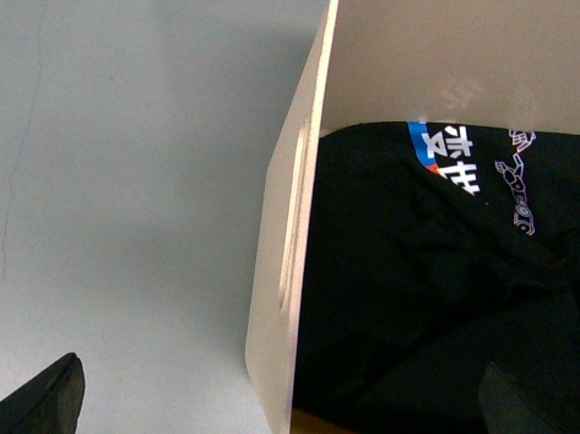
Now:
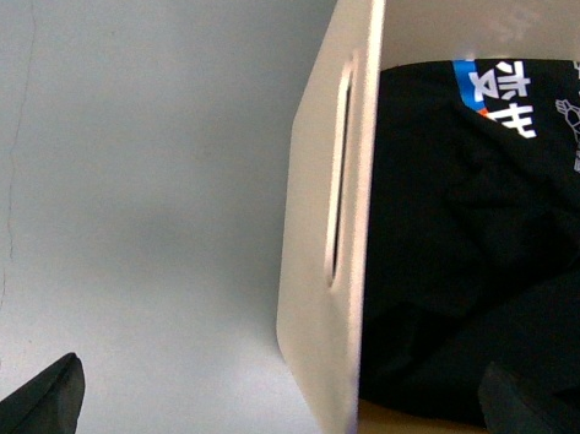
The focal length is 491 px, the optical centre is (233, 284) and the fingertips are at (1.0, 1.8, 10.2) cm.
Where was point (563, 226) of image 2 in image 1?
[495, 270]
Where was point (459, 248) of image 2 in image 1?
[408, 285]
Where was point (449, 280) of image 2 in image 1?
[399, 313]
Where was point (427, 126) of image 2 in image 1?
[384, 177]
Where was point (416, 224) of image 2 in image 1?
[370, 262]
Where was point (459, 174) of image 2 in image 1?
[410, 220]
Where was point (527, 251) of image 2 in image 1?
[467, 291]
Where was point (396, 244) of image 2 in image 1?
[351, 279]
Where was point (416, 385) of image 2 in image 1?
[366, 406]
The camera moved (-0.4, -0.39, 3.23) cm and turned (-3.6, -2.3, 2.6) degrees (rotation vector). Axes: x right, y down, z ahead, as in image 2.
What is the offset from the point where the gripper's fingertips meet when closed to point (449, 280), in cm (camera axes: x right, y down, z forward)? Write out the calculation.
Match in image 1: (399, 313)
Lens distortion: small
Without the rotation = (399, 313) rotated by (3.6, 2.3, -2.6) degrees = (422, 274)
Disparity in x = 422 − 449 = -27 px
Pixels from centre = 422 − 233 = 189 px
Depth = (focal length × move right − pixels from centre × move ahead) / disparity = (491 × (-0.4) − 189 × 3.23) / (-27) = (-196.4 − 610.47) / (-27) = -806.87 / (-27) = 29.9 cm
Right of the camera = (x − centre x) × depth / focal length = (449 − 233) × 29.9 / 491 = 13.2 cm
Down from the camera = (y − centre y) × depth / focal length = (280 − 284) × 29.9 / 491 = -0.2 cm
Offset = (right, down, depth) − fingertips = (13.2, -0.2, 29.9) − (1.0, 1.8, 10.2) = (12.2, -2.0, 19.7) cm
Would the fingertips close on that exact spot? no
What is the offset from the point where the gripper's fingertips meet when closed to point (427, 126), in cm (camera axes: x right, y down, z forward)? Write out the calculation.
Match in image 1: (384, 177)
Lens distortion: small
Without the rotation = (384, 177) rotated by (3.6, 2.3, -2.6) degrees = (403, 135)
Disparity in x = 403 − 427 = -24 px
Pixels from centre = 403 − 233 = 170 px
Depth = (focal length × move right − pixels from centre × move ahead) / disparity = (491 × (-0.4) − 170 × 3.23) / (-24) = (-196.4 − 549.1) / (-24) = -745.5 / (-24) = 31.1 cm
Right of the camera = (x − centre x) × depth / focal length = (427 − 233) × 31.1 / 491 = 12.3 cm
Down from the camera = (y − centre y) × depth / focal length = (126 − 284) × 31.1 / 491 = -10.0 cm
Offset = (right, down, depth) − fingertips = (12.3, -10.0, 31.1) − (1.0, 1.8, 10.2) = (11.3, -11.8, 20.9) cm
Would the fingertips close on that exact spot? no
